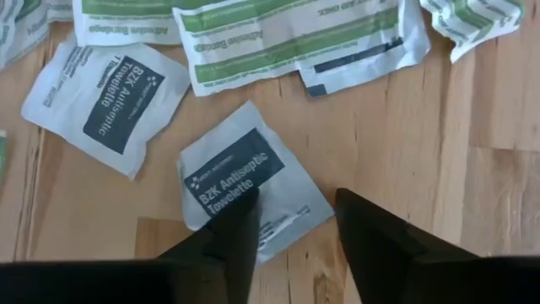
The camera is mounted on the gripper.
Compute the x-y correction (end-effector frame, no approach) needed to point the gripper at the green-striped packet at pixel 471,21.
Right by 5.2 cm; up by 6.4 cm
